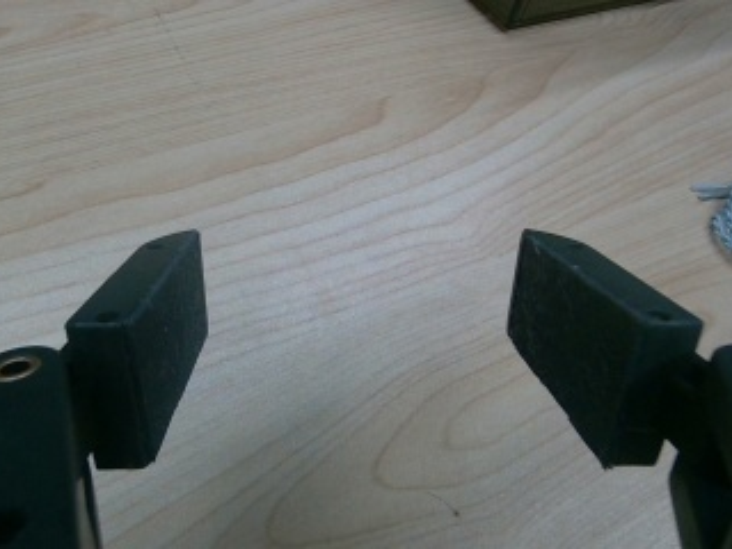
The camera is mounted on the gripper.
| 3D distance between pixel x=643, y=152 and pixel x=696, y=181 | 2.3 cm |
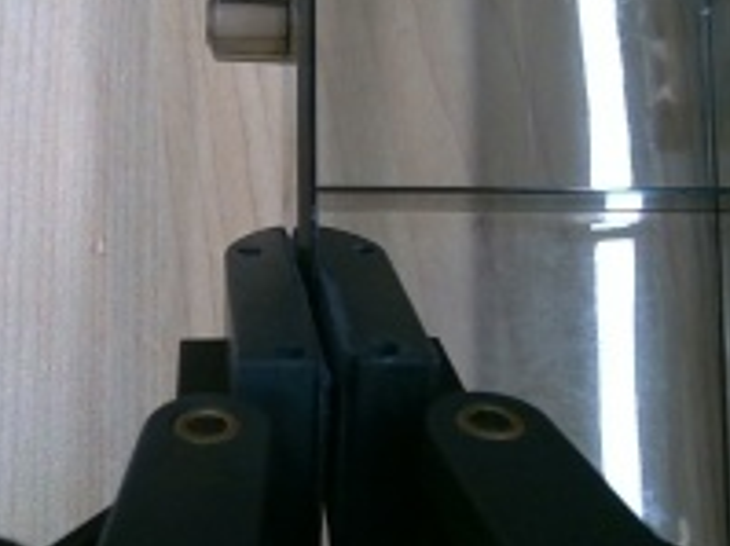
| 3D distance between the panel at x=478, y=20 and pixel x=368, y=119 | 3.0 cm |
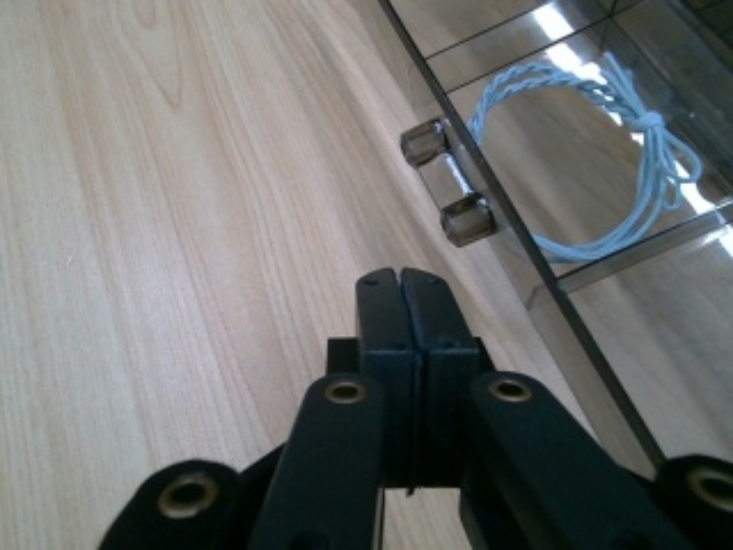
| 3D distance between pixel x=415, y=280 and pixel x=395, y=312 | 1.2 cm |
